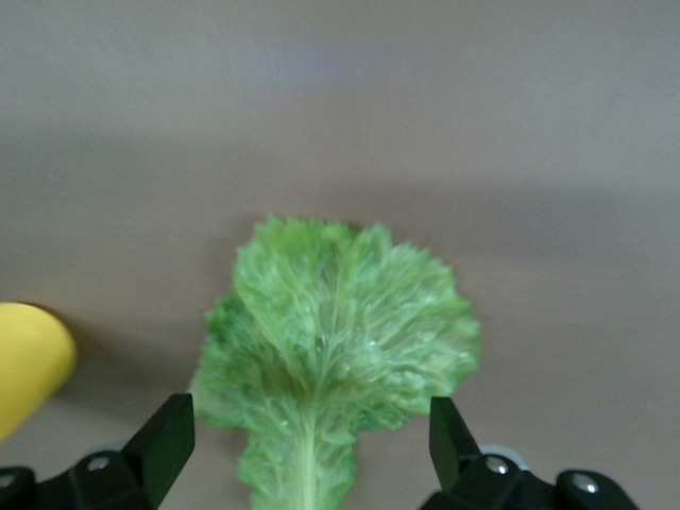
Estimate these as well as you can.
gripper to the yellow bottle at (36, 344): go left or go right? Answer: Going by the photo, left.
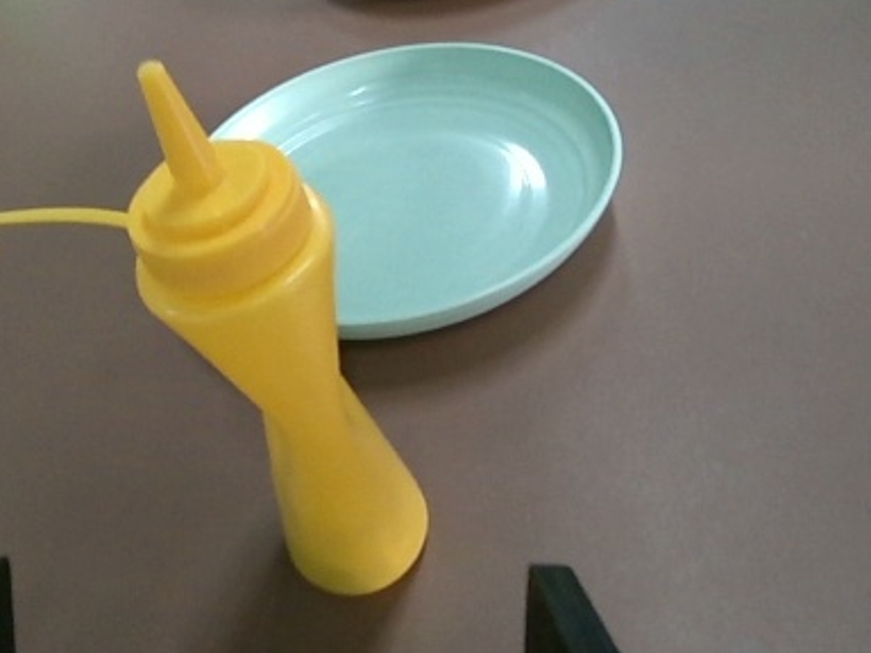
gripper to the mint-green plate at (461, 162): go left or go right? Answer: Going by the photo, right.
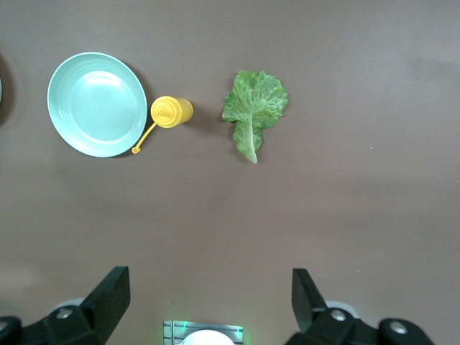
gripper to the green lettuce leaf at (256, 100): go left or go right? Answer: Going by the photo, right.
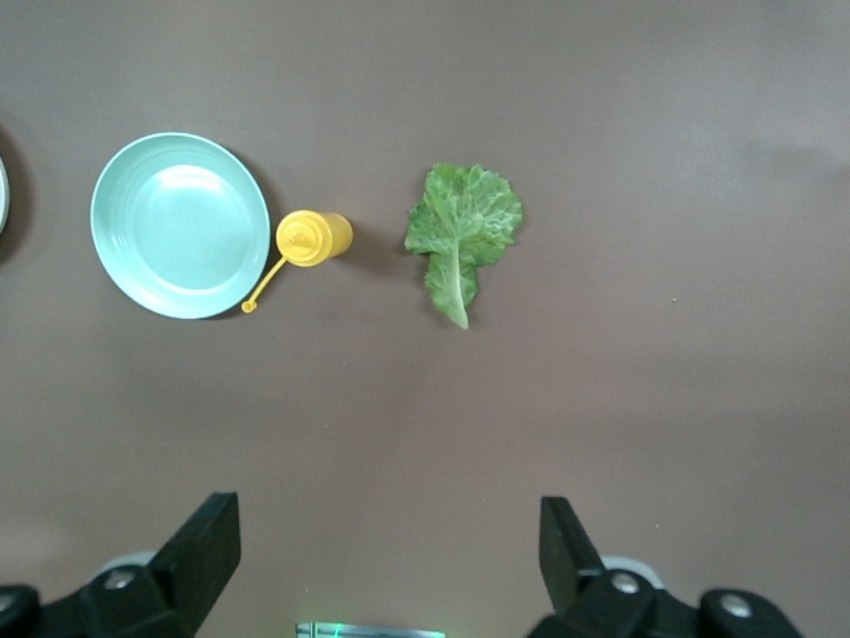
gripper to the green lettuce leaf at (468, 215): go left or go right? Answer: Going by the photo, right.
